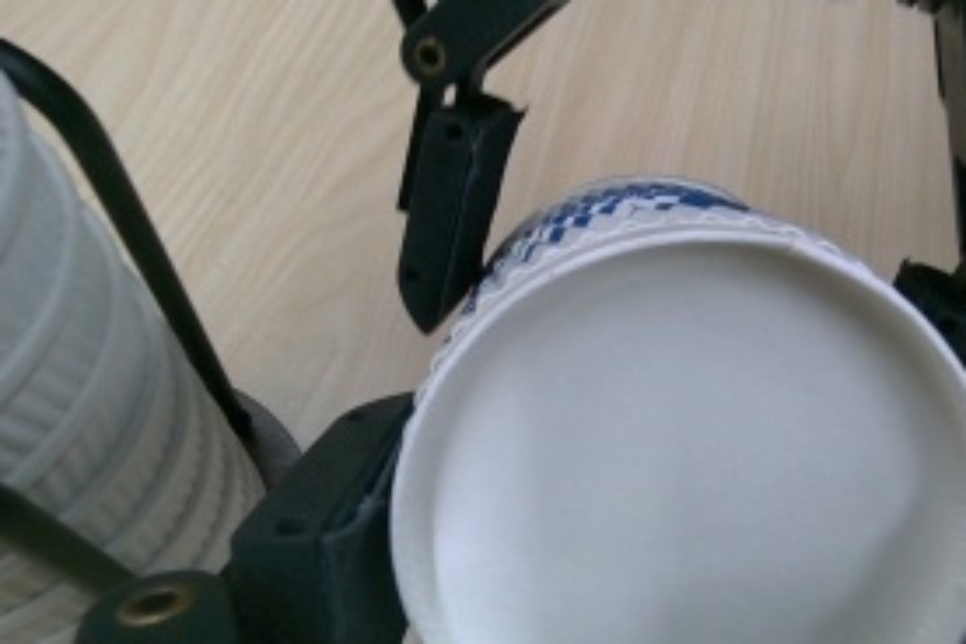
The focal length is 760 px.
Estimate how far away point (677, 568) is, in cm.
8.1
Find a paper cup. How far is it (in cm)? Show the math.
Position in the image: (698, 498)
Edges: (431, 377), (960, 642)
Apparent span = √((960 − 431)² + (642 − 377)²) = 592 px
Actual span ≈ 6.0 cm
Distance = focal length × actual span / apparent span = 760 × 6.0 / 592 = 7.7 cm
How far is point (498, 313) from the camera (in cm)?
7.3
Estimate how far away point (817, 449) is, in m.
0.077
